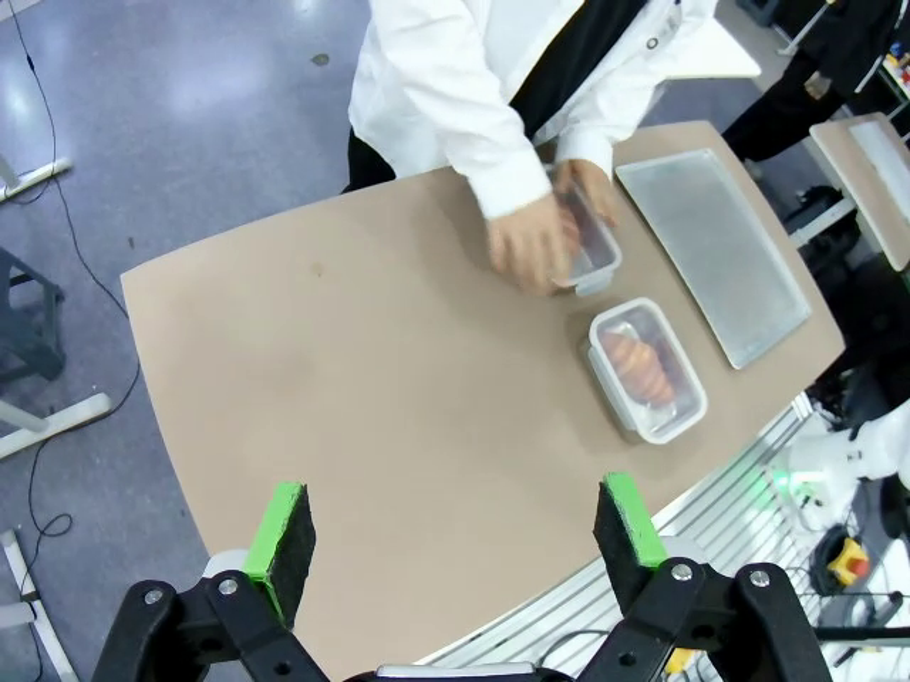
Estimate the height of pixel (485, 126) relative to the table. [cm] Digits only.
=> 19.2
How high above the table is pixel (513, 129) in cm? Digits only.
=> 18.9
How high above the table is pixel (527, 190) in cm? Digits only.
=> 14.8
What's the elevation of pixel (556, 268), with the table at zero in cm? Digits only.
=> 9.0
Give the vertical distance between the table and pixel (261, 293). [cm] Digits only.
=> 0.0
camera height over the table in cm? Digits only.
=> 60.7
